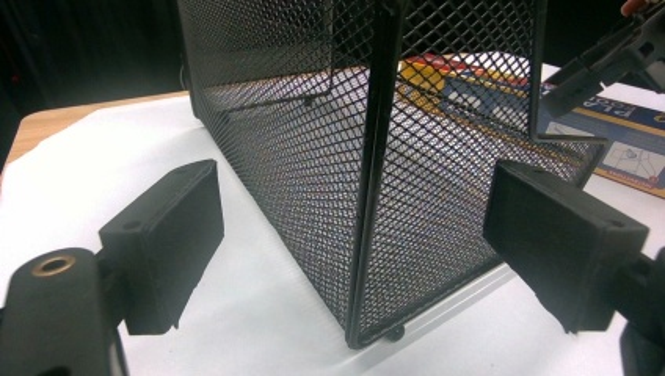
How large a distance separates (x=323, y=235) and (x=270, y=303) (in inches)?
2.37

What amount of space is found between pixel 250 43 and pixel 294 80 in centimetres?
5.1

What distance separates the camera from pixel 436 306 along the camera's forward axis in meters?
0.188

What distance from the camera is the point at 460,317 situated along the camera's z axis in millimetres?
183

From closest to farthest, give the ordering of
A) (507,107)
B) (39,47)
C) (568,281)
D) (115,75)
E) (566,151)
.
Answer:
(568,281) < (507,107) < (566,151) < (39,47) < (115,75)

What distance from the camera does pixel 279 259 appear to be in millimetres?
213

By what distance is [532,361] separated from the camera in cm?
16.4

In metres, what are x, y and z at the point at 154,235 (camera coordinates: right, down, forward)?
(-0.037, 0.010, 0.070)

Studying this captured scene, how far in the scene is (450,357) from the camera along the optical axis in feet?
0.538

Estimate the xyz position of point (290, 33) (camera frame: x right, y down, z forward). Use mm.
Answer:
(-15, -58, 128)

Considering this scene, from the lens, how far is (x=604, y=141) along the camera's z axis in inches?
7.46

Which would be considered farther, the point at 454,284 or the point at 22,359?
the point at 454,284

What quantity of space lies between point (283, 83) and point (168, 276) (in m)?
0.099

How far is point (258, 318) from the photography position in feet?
0.582

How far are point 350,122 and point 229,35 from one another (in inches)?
5.08

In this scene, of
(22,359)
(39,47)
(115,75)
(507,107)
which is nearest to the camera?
(22,359)

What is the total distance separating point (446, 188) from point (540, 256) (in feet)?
0.164

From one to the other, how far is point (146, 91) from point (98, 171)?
142.8 centimetres

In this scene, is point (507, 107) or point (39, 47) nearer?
point (507, 107)

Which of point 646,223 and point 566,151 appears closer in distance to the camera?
point 566,151

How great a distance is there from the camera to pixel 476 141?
0.124 meters

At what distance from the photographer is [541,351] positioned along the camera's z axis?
169 mm

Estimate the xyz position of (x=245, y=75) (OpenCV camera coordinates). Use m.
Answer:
(-0.048, -0.063, 0.192)
